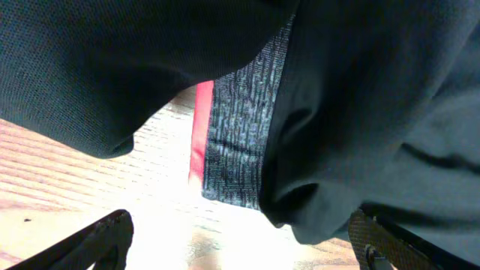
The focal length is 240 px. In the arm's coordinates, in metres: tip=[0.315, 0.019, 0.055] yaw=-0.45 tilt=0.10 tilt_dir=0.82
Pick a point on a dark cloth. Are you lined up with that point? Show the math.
Dark cloth: pixel (373, 145)
Where the gripper would land: (237, 154)
Offset right in the image: about 0.079 m
Offset up in the image: about 0.011 m
Image right, in the arm's axes = (cos(yaw), sin(yaw)) = (cos(-0.45), sin(-0.45)) = (0.900, -0.435)
Image up, in the arm's axes = (-sin(yaw), cos(yaw)) = (0.435, 0.900)
Move = offset right * image right + offset up * image up = 0.079 * (0.900, -0.435) + 0.011 * (0.435, 0.900) = (0.076, -0.024) m
Target = tip + move = (0.315, 0.019) + (0.076, -0.024) = (0.391, -0.005) m
Length of the move = sqrt(0.076^2 + (-0.024)^2) = 0.080 m
Lined up (within 0.02 m)? 0.080 >= 0.02, so no
